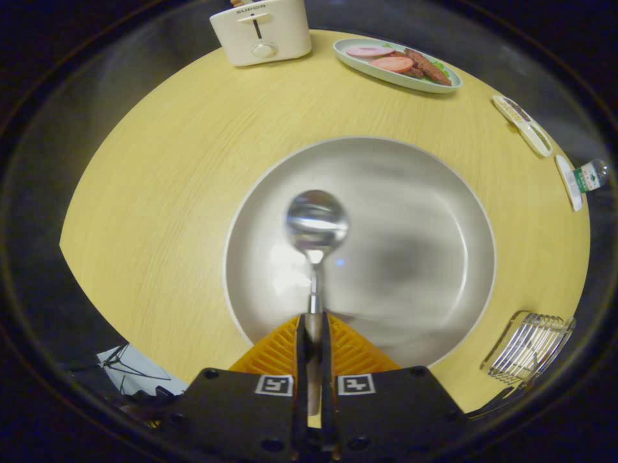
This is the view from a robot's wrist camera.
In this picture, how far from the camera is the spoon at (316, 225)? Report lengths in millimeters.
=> 148 millimetres
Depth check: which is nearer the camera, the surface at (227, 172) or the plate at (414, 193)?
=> the plate at (414, 193)
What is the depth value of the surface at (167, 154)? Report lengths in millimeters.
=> 192 millimetres
